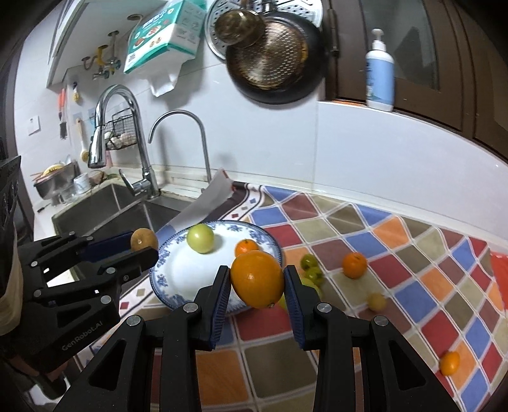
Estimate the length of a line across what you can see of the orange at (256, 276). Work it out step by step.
True span ≈ 3.5 cm
Edge pixels: (253, 250), (261, 308)
Apparent span = √((261 - 253)² + (308 - 250)²) = 59 px
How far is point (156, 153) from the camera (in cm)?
63.4
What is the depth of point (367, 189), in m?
0.377
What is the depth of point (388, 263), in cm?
28.8
